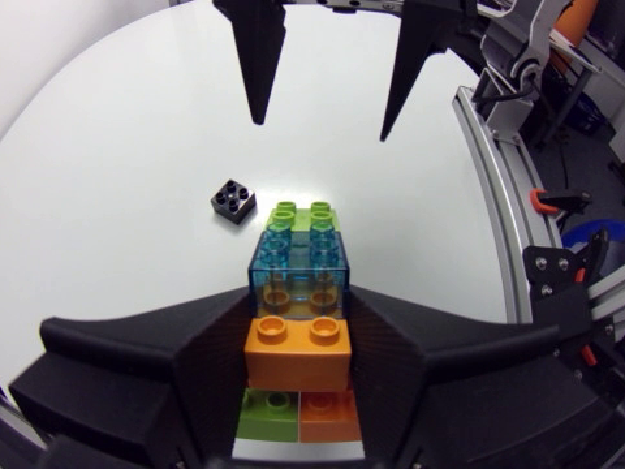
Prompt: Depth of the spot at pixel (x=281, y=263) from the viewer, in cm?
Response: Approximately 9.6 cm.

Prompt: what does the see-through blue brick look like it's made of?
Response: it looks like it's made of clear, tinted plastic.

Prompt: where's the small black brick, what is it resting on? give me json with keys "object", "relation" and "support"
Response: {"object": "small black brick", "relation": "on", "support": "white table"}

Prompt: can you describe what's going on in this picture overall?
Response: a black gripper is holding a cluster of colorful toy bricks, with orange, see-through blue and green ones, over a white table. a small black brick sits by itself nearby, and two dark pointed fingers reach in from the top. metal rails and some equipment are visible on the right side.

